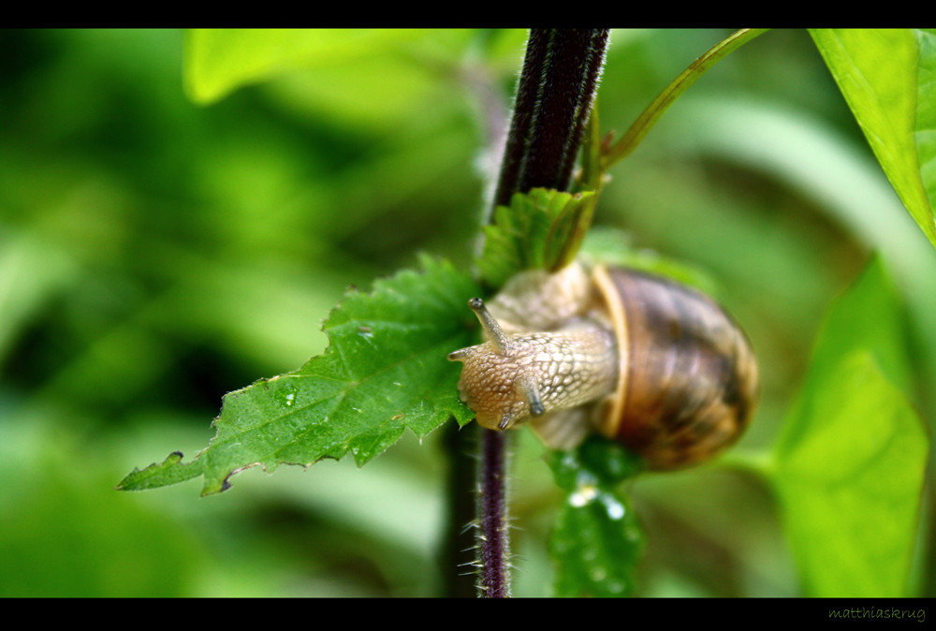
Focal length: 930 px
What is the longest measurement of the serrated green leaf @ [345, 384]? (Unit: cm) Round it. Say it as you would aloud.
seven centimetres

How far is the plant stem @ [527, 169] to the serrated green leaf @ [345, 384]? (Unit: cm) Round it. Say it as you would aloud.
five centimetres

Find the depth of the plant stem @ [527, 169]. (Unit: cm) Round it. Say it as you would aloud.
sixteen centimetres

